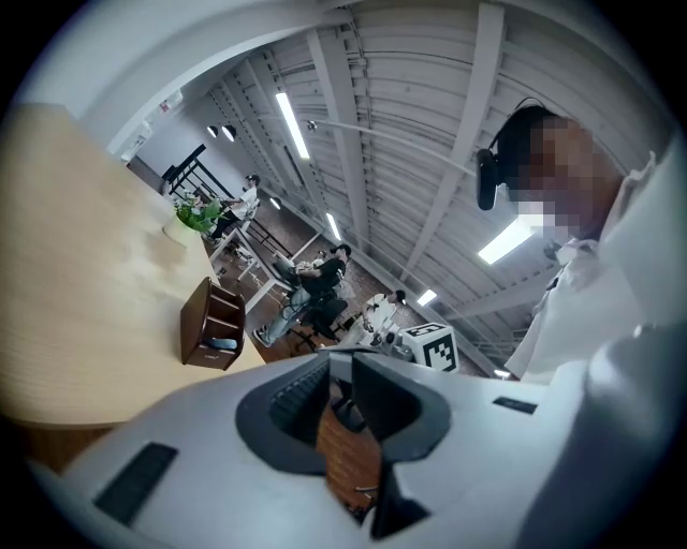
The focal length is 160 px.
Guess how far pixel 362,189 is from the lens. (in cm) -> 272 cm
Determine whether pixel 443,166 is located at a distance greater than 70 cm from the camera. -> yes
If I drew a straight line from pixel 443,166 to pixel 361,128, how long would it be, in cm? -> 104 cm
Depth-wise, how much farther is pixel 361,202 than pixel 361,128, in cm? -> 150 cm
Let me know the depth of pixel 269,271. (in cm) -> 153 cm
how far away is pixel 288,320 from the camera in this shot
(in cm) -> 182 cm
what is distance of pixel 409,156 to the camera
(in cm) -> 168 cm
